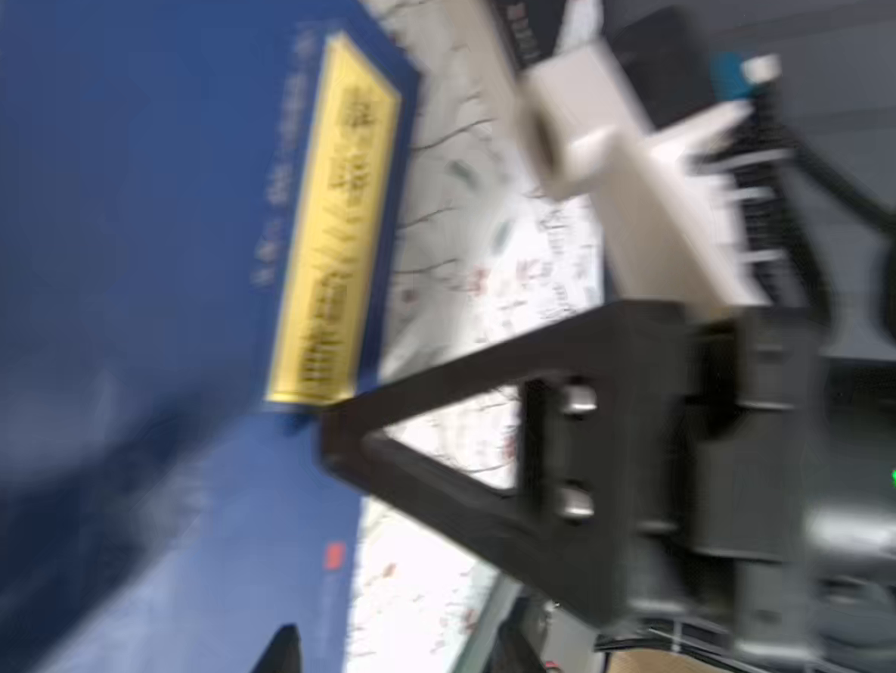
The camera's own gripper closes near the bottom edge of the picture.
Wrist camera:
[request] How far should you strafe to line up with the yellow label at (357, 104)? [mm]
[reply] left: 11
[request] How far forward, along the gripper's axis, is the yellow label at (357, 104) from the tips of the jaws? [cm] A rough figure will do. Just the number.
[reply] 11
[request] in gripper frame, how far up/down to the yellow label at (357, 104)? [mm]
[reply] up: 83
